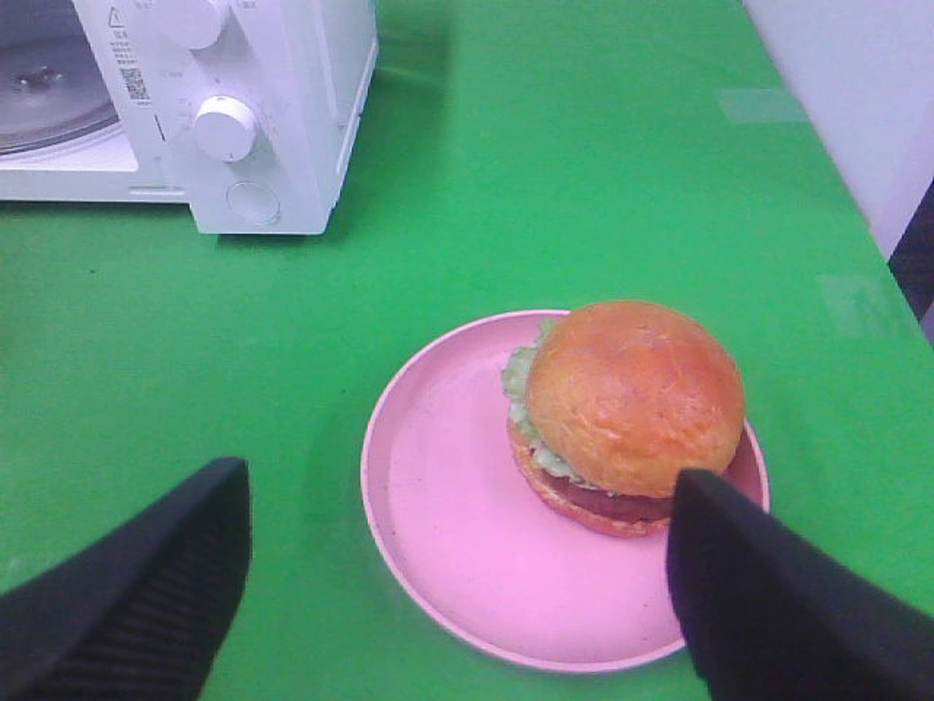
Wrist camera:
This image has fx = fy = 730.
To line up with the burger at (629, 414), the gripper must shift right.
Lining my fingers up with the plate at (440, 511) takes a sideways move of 1.0 cm to the left.
